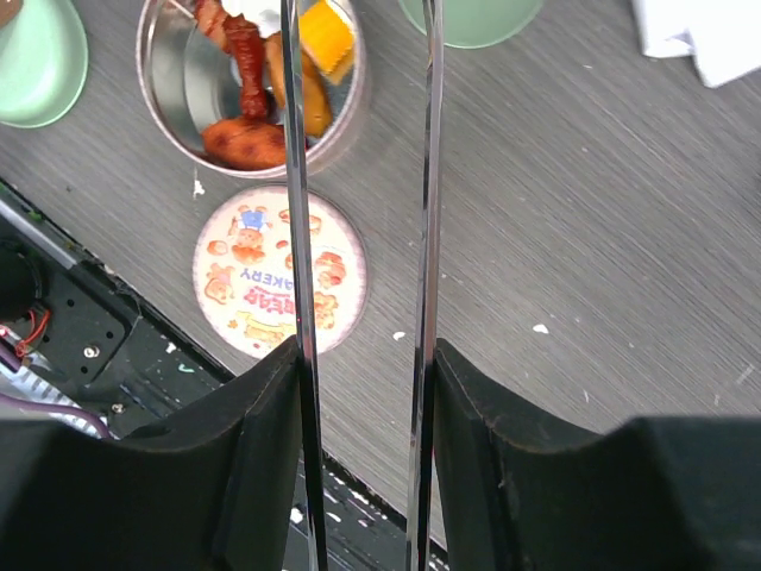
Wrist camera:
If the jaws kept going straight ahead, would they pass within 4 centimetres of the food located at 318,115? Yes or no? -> no
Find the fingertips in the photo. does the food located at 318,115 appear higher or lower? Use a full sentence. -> The food located at 318,115 is higher in the photo.
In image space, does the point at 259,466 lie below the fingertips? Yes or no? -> Yes.
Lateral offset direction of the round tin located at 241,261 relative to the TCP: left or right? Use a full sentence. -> For alignment with the round tin located at 241,261, the direction of travel is left.
